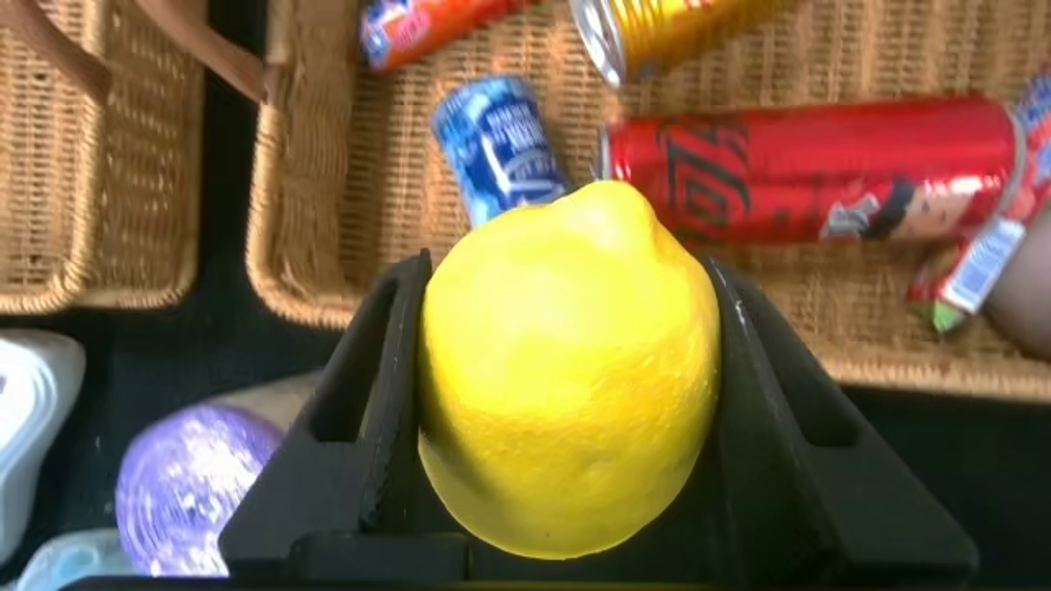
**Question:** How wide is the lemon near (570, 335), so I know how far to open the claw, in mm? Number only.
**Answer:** 57

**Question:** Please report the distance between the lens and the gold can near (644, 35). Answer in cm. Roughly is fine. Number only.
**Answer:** 20

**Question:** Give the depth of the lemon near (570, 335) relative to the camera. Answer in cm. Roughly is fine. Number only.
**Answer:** 9

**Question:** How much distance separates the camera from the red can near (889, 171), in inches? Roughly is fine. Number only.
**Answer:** 8

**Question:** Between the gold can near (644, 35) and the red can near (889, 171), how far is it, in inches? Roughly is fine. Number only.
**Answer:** 4

